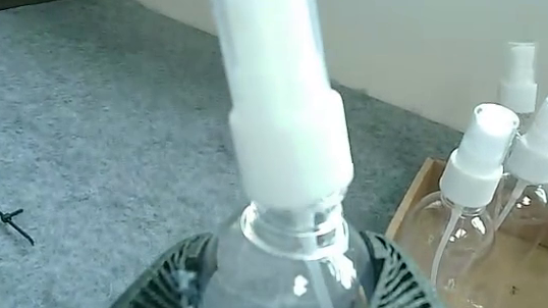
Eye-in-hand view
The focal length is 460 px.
How much is the width of the white cap near <472, 174>? (in m) Leave out the unit.
0.018
How long is the white cap near <472, 174>? (in m) Leave out the unit.
0.046
Range to the white cap near <472, 174>? (in m) Leave out the unit.
0.192
